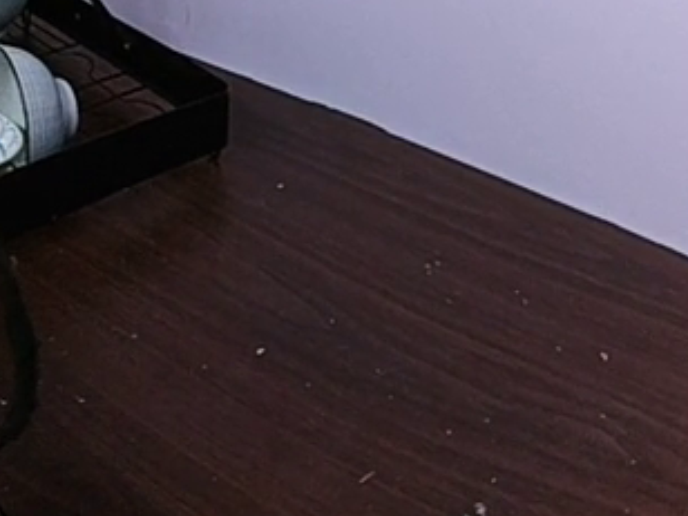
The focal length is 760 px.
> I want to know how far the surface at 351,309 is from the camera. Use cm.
Depth: 49.8 centimeters.
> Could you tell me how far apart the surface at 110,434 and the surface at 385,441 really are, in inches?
I get 6.0 inches.
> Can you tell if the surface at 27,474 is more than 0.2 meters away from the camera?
yep
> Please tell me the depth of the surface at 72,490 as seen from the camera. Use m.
Estimated at 0.370 meters.
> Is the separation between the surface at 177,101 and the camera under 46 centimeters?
nope
